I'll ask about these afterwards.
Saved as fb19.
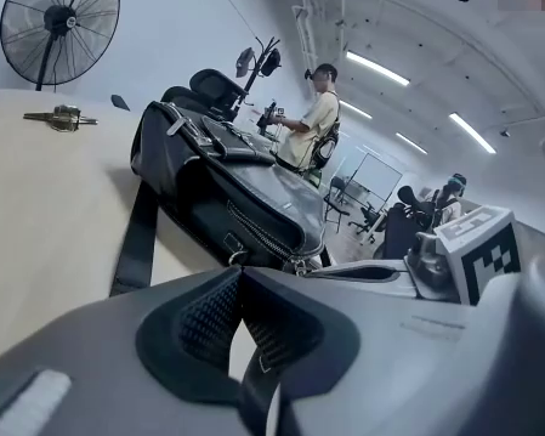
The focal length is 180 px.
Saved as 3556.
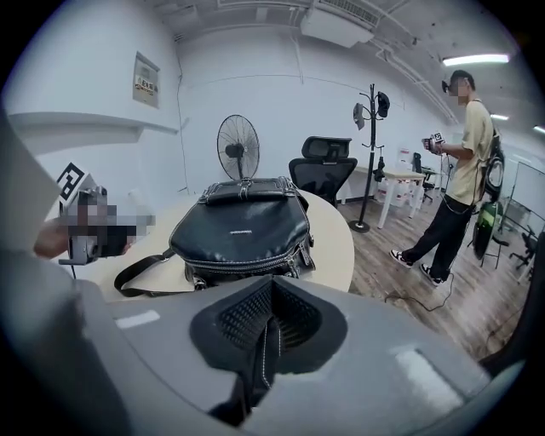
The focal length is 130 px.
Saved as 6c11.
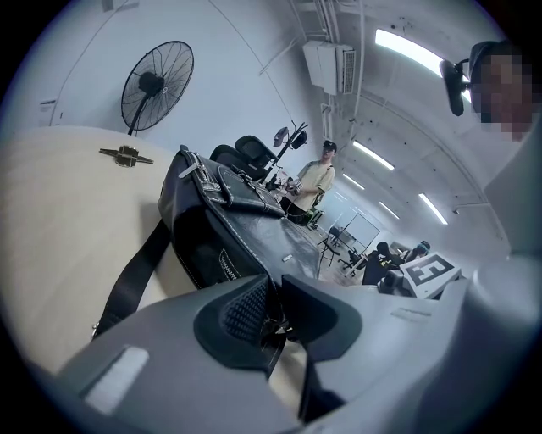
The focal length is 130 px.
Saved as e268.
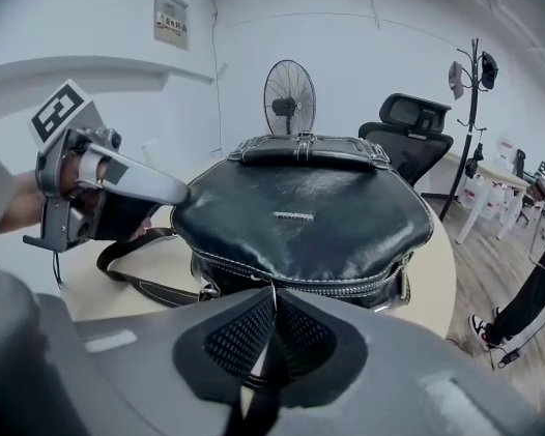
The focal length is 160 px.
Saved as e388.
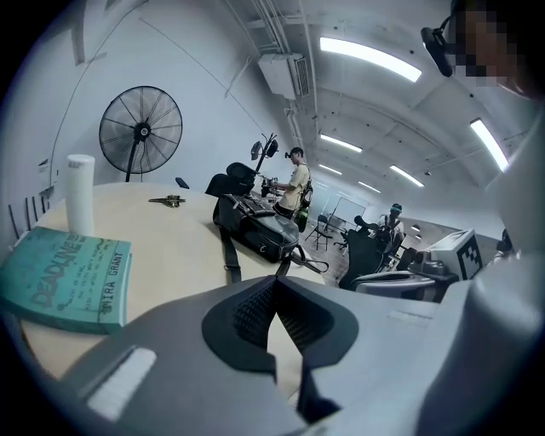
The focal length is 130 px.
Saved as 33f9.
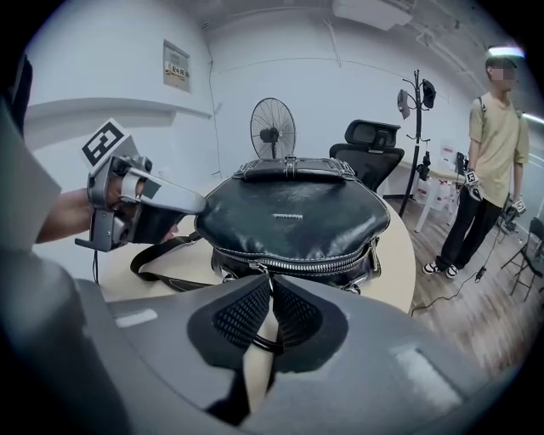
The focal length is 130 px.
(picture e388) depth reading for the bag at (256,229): 40.5cm
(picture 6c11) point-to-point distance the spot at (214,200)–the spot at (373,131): 404.2cm
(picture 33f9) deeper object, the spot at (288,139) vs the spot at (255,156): The spot at (255,156)
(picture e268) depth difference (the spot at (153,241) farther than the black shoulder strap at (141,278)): 7.3cm
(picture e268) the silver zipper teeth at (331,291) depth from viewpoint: 9.7cm
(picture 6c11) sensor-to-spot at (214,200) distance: 14.4cm
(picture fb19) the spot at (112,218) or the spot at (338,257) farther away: The spot at (338,257)
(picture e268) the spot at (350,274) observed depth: 9.6cm
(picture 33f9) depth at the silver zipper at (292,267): 11.4cm
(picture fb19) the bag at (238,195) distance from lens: 19.1cm
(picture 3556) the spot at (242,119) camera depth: 120.1cm
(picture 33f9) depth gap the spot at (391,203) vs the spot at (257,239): 159.3cm
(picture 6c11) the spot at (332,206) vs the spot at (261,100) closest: The spot at (261,100)
